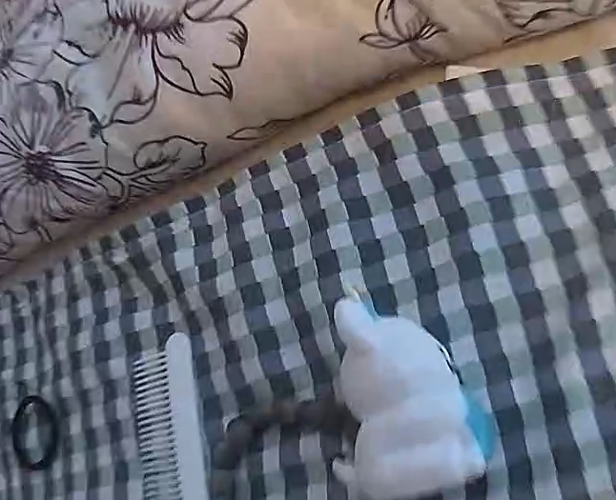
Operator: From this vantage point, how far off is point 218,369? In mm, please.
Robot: I'd estimate 253 millimeters.
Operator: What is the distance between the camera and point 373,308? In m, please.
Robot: 0.240 meters from the camera.
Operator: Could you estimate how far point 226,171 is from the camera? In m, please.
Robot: Around 0.301 meters.
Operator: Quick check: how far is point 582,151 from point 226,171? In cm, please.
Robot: approx 17.3 centimeters
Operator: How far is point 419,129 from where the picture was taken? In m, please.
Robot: About 0.264 meters from the camera.
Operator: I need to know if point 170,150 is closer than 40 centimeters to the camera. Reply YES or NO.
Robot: YES.
